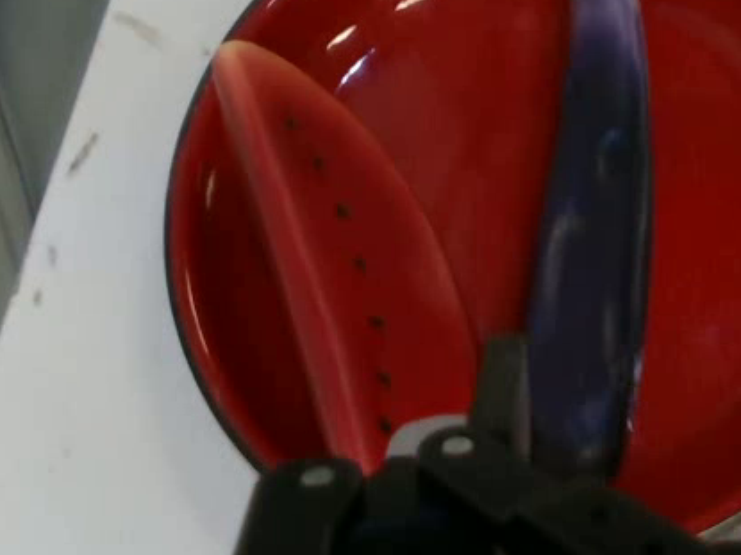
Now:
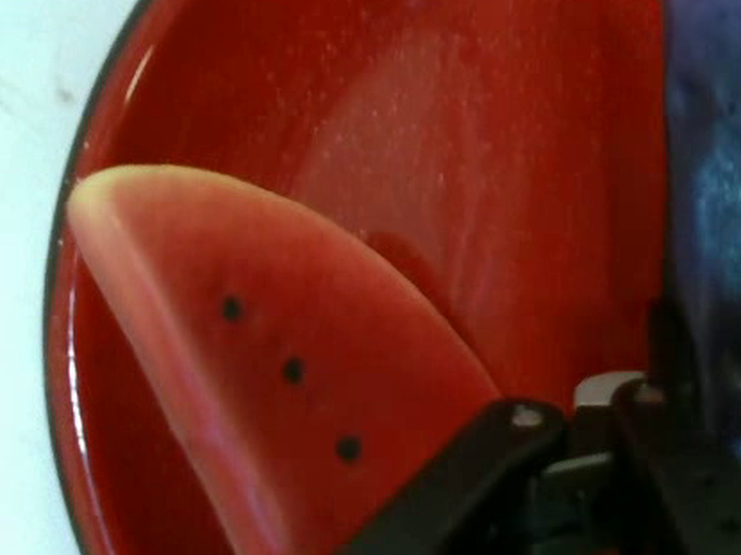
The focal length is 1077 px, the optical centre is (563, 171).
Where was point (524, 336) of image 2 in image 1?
[461, 223]
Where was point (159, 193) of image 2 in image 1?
[264, 61]
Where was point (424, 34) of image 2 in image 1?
[430, 39]
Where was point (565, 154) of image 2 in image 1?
[505, 118]
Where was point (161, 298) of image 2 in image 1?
[256, 106]
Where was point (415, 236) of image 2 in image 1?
[404, 156]
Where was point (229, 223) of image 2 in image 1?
[297, 89]
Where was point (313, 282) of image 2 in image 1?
[337, 135]
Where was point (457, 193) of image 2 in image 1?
[435, 134]
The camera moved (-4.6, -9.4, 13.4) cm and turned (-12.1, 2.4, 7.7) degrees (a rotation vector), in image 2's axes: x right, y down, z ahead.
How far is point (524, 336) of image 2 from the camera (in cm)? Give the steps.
Match in image 1: (461, 223)
Lens distortion: small
Without the rotation = (461, 223) rotated by (12.1, -2.4, -7.7) degrees = (406, 11)
Shift in y = 11 − 336 = -325 px
Pixels from centre = 11 − 171 = -160 px
Depth = (focal length × move down − pixels from centre × move ahead) ÷ shift = (1077 × (-9.4) − (-160) × 13.4) ÷ (-325) = (-10123.8 − (-2144)) ÷ (-325) = -7979.8 ÷ (-325) = 24.6 cm
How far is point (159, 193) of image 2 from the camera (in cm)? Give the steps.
Match in image 1: (264, 61)
Lens distortion: small
Without the rotation = (264, 61) rotated by (12.1, -2.4, -7.7) degrees = (173, -132)
Shift in y = -132 − 193 = -325 px
Pixels from centre = -132 − 171 = -303 px
Depth = (focal length × move down − pixels from centre × move ahead) ÷ shift = (1077 × (-9.4) − (-303) × 13.4) ÷ (-325) = (-10123.8 − (-4060.2)) ÷ (-325) = -6063.6 ÷ (-325) = 18.7 cm
